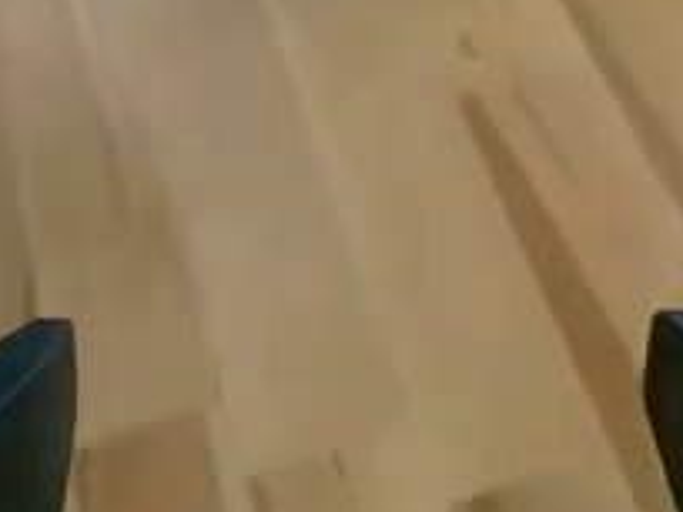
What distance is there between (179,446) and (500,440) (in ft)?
0.271

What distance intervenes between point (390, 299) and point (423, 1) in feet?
0.340

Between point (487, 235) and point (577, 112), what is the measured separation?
0.049 m

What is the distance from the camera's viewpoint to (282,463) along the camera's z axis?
28.1cm

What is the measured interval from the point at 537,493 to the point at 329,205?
0.097 metres

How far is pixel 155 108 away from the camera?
1.099ft

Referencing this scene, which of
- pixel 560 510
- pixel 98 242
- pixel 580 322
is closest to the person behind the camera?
pixel 560 510

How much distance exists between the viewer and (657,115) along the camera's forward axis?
1.035 feet

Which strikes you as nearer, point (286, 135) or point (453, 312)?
point (453, 312)

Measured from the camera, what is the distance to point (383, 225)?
309 mm

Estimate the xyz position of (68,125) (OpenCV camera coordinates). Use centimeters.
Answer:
(-8.6, -4.1, 33.6)

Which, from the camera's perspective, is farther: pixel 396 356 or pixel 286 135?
pixel 286 135

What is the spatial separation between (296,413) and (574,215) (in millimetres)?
94

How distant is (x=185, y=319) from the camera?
0.302 m

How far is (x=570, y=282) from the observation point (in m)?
0.295

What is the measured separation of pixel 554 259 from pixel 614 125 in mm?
47

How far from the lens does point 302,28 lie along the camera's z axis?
1.126 feet

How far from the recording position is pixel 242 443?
28.5cm

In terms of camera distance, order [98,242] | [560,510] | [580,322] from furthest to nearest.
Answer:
[98,242] → [580,322] → [560,510]

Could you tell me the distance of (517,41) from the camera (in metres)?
0.332

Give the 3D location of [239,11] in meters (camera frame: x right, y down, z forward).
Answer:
(-0.034, -0.080, 0.350)

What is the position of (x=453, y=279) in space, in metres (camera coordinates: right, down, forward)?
(0.030, 0.006, 0.299)

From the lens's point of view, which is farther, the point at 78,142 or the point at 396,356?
the point at 78,142
